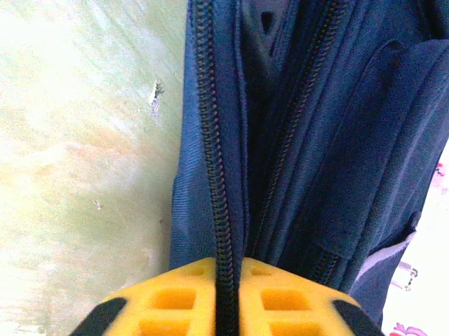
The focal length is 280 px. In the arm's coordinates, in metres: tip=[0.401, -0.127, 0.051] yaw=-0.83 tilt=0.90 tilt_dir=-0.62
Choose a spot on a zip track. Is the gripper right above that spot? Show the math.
Zip track: pixel (214, 175)
Spot straight below the gripper: (197, 237)
Error right in the image ≈ -0.012 m (as if seen from straight overhead; perspective puts the point's pixel right of the landing spot)
Error up in the image ≈ 0.034 m
Image right, in the arm's axes = (cos(yaw), sin(yaw)) = (cos(-0.83), sin(-0.83)) = (0.675, -0.738)
Image up, in the arm's axes = (-sin(yaw), cos(yaw)) = (0.738, 0.675)
Move = error right * image right + error up * image up = -0.012 * (0.675, -0.738) + 0.034 * (0.738, 0.675) = (0.017, 0.032) m
Target = tip + move = (0.401, -0.127) + (0.017, 0.032) = (0.418, -0.095) m
Length of the move = sqrt(0.017^2 + 0.032^2) = 0.036 m
Lined up (within 0.02 m)? 0.036 >= 0.02, so no
